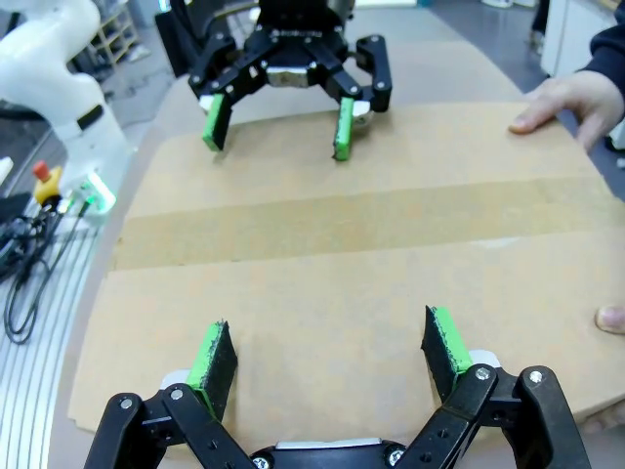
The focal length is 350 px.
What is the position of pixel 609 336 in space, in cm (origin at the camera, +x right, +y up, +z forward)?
(14.2, -4.5, 12.3)

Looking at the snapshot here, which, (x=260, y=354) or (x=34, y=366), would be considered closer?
(x=260, y=354)

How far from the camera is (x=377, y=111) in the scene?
24.1 cm

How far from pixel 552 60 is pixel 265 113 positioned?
2662 mm

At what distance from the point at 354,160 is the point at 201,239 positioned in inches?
4.26

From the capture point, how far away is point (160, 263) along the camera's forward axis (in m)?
0.19

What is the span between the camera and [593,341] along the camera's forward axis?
0.408 feet

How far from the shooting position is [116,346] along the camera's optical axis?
155 millimetres

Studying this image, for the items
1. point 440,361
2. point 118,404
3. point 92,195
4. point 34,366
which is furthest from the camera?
point 92,195

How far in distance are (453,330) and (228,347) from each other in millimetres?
85

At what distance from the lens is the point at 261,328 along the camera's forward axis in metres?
0.15

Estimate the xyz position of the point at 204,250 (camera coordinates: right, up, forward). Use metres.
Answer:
(-0.059, -0.005, 0.188)

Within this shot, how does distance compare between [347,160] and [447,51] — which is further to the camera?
[447,51]

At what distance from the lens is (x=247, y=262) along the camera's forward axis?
0.590ft

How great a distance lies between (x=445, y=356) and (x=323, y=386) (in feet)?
0.17

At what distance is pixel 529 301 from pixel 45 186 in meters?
0.85

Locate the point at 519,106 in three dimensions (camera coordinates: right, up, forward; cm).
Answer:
(17.7, 11.5, 25.5)

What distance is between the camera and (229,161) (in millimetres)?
241

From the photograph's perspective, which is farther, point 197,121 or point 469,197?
point 197,121

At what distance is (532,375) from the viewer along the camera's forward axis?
0.08 metres

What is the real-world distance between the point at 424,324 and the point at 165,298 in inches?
4.97

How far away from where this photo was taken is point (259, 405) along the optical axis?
13.3 cm

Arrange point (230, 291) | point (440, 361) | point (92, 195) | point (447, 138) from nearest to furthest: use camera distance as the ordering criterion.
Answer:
point (440, 361)
point (230, 291)
point (447, 138)
point (92, 195)
